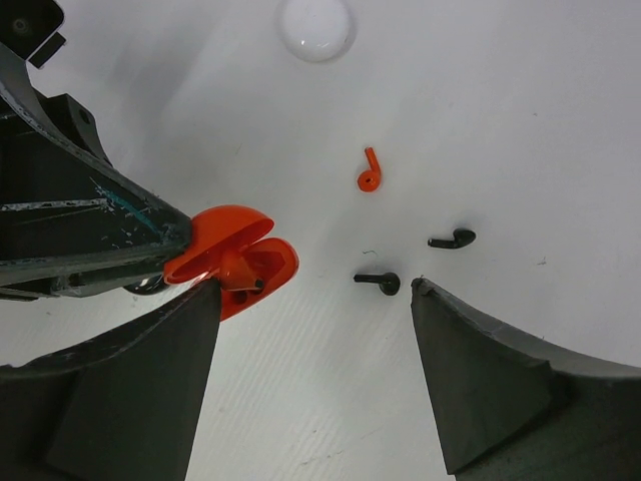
What left-right shift would put the TCP in line with the black earbud near (464, 235)?
I'd say 103 millimetres to the right.
Forward distance along the approach axis, fingertips to the black earbud near (464, 235)?
93 millimetres forward.
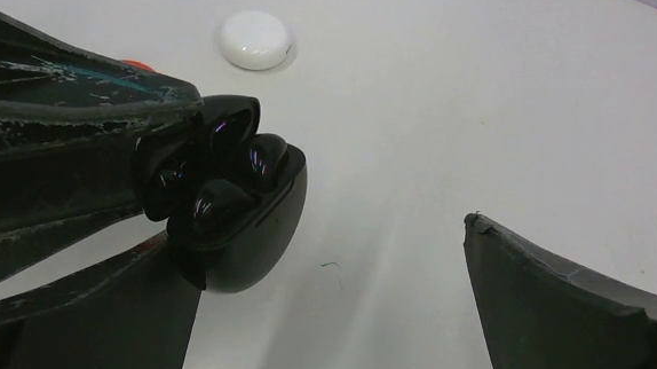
What left-right shift would put the TCP in line with the small white round disc?
I'd say 56 millimetres to the left.
Forward distance along the approach axis, fingertips to the small white round disc?
178 millimetres forward.
